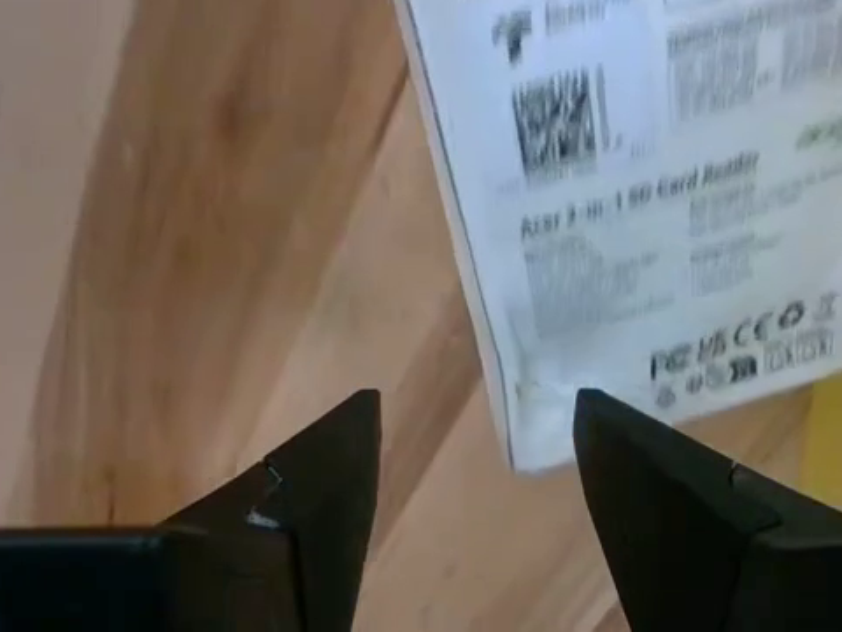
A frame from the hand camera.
In my own camera frame, to point at the white printed label card at pixel <656, 129> I have to go up.
The along-axis distance from the fingertips to the white printed label card at pixel <656, 129> works out to 0.007 m.
Relative to the gripper, the white printed label card at pixel <656, 129> is on the right.
